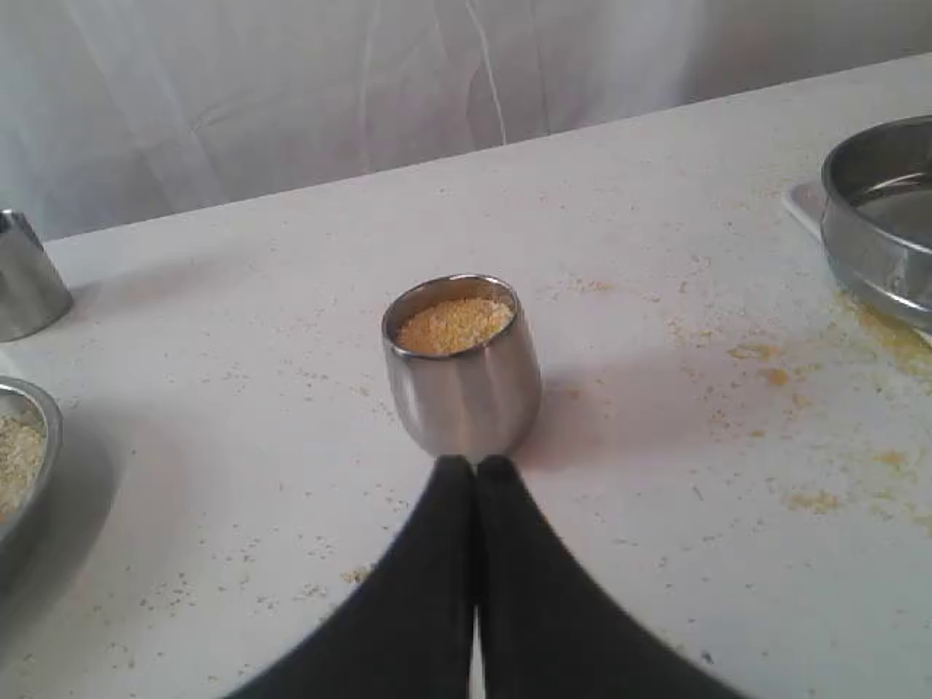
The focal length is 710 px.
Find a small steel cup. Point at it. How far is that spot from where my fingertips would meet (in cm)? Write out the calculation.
Where the fingertips would meet: at (474, 508), depth ≈ 12.0 cm
Small steel cup: at (471, 401), depth ≈ 31.7 cm
Ahead = object depth - fingertip depth = 31.7 - 12.0 = 19.7 cm
Right of the fingertips ≈ 0.1 cm
Down from the fingertips ≈ 0.5 cm
Total distance = √(ahead² + right² + down²) = √(19.7² + 0.1² + 0.5²) = 19.7 cm
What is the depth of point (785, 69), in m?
0.75
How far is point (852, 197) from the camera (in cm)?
46.8
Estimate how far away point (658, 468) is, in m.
0.33
